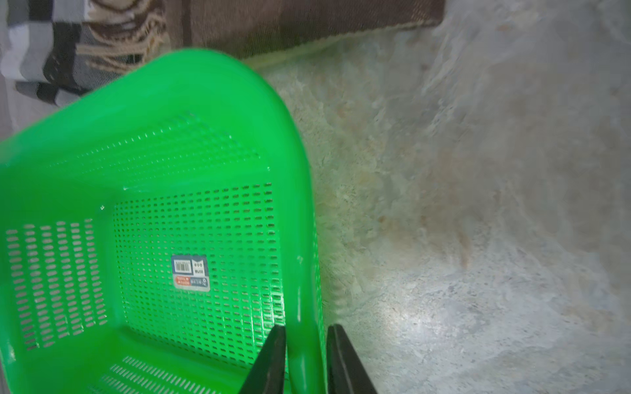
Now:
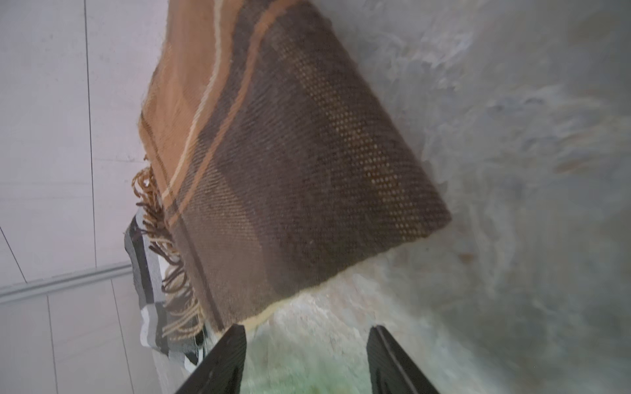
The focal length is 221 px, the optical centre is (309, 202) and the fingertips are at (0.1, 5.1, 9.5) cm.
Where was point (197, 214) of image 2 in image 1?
out of view
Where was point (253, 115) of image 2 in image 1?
out of view
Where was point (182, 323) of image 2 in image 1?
[113, 53]
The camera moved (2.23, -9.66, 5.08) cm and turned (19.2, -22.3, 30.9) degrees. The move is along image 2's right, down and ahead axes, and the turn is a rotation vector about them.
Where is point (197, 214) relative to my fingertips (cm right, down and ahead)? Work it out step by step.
Match in image 1: out of view, so can't triangulate
Depth ≈ 18.8 cm
Right of the camera = (x − centre x) × depth / focal length = (197 − 309) × 18.8 / 221 = -9.5 cm
Down from the camera = (y − centre y) × depth / focal length = (214 − 202) × 18.8 / 221 = 1.0 cm
From the fingertips = (right, down, depth) − fingertips = (-9.5, 1.0, 18.8) − (0.1, 5.1, 9.5) = (-9.6, -4.1, 9.3) cm
If I closed now, would that point be between the fingertips? no
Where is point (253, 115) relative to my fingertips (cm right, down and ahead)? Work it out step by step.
Match in image 1: out of view, so can't triangulate
Depth ≈ 11.4 cm
Right of the camera ≈ -2.9 cm
Down from the camera ≈ -4.2 cm
From the fingertips = (right, down, depth) − fingertips = (-2.9, -4.2, 11.4) − (0.1, 5.1, 9.5) = (-3.0, -9.3, 1.9) cm
If I closed now, would that point be between the fingertips? no
